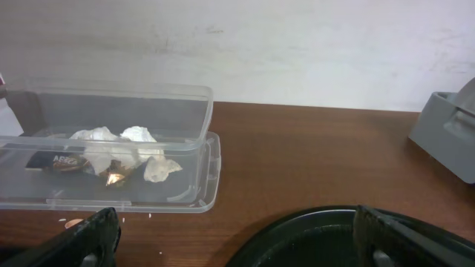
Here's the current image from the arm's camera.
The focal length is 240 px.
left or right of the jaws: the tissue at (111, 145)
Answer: left
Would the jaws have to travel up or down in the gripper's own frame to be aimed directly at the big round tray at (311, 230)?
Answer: down
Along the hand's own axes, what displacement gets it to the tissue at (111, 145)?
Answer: left by 0.134 m, down by 0.051 m, forward by 0.152 m
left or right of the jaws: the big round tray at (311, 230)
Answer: right
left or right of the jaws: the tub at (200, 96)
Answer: left
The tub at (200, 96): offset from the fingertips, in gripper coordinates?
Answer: left by 0.064 m, down by 0.052 m, forward by 0.327 m
